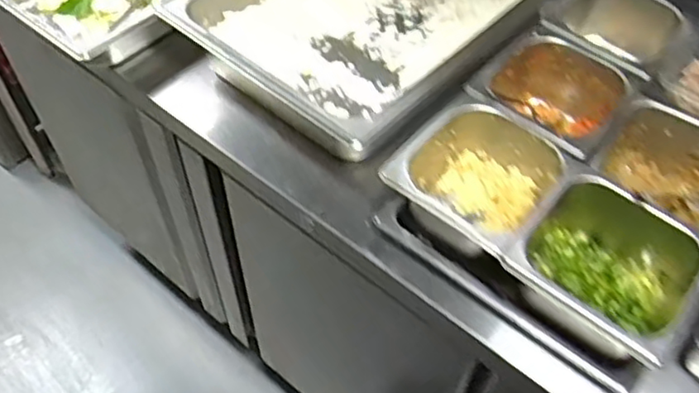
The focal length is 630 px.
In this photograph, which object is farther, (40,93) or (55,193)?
(55,193)

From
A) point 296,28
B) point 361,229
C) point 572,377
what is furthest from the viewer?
point 296,28

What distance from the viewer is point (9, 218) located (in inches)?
71.42

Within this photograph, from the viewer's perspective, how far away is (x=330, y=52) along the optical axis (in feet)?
3.050

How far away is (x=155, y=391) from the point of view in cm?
154.2

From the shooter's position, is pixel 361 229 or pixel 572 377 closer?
pixel 572 377

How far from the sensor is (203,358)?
1.579 m

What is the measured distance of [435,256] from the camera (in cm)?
70.2

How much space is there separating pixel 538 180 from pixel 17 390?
133.4cm

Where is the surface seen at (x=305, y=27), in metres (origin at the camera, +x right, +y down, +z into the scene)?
(-0.065, -0.252, 0.951)

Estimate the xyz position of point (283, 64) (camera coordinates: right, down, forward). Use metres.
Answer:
(-0.092, -0.184, 0.893)

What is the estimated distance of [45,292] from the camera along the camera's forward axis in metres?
1.674

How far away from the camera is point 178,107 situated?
2.840ft

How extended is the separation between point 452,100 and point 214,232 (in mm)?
504

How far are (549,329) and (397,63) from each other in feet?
1.486

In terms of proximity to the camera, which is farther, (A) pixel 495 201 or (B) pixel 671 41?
(B) pixel 671 41

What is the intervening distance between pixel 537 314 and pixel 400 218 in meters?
0.182

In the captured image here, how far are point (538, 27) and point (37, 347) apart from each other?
54.51 inches

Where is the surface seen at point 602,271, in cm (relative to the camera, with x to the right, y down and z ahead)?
(28.5, 8.5, 70.0)

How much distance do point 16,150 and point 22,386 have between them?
0.671 meters

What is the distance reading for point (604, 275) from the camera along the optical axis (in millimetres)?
698

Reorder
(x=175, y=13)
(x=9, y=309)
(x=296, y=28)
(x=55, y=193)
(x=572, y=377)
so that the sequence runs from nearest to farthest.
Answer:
(x=572, y=377) < (x=175, y=13) < (x=296, y=28) < (x=9, y=309) < (x=55, y=193)

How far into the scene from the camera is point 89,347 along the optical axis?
157.5cm
